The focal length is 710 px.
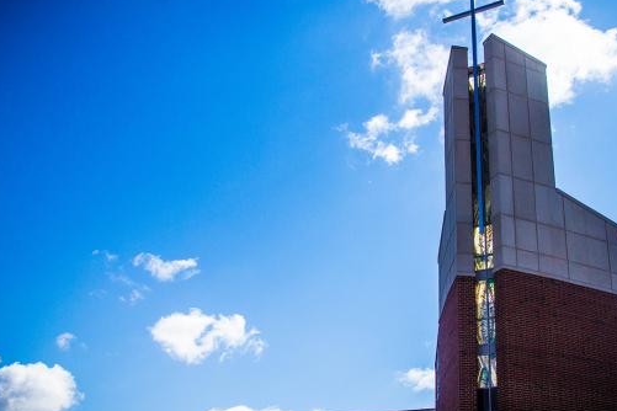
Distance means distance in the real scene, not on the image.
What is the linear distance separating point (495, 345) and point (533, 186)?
578cm

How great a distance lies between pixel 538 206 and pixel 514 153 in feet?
6.66

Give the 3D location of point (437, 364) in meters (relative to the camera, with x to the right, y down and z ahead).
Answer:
(5.12, 6.29, 28.19)

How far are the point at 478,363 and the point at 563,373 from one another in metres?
2.56

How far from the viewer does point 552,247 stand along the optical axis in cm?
2363

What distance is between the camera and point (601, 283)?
23879 millimetres

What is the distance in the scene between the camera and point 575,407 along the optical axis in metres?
21.6

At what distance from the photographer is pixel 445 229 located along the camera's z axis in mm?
27073

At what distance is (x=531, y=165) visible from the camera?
2467 cm

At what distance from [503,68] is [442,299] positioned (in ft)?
29.1

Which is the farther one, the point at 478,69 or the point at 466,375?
the point at 478,69

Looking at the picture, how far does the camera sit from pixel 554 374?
2172 cm

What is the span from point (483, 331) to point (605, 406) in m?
4.27

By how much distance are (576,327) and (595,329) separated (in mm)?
759

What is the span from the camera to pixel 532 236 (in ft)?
77.3

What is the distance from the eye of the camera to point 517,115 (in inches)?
996

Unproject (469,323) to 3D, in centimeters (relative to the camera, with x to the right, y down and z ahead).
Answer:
(522, 380, 2302)

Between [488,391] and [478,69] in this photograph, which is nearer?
[488,391]

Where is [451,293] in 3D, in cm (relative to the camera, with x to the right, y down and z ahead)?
(495, 304, 2462)

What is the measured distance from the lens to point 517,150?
2469 centimetres
